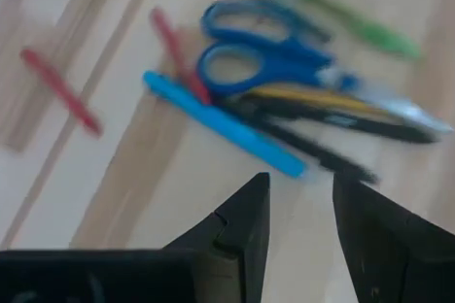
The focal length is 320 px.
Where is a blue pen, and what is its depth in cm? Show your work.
Position in the image: (209, 116)
Edges: (144, 74), (303, 173)
Apparent span = √((303 − 144)² + (173 − 74)²) = 187 px
Real span ≈ 13.3 cm
Distance from the camera = focal length × real span ÷ apparent span = 320 × 13.3 ÷ 187 = 22.8 cm
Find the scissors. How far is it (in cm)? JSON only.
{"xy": [294, 62], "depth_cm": 22.8}
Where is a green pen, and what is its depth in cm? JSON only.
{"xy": [371, 31], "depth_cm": 23.6}
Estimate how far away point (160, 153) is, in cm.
22.7
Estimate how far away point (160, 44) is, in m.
0.239
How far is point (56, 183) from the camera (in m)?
0.223
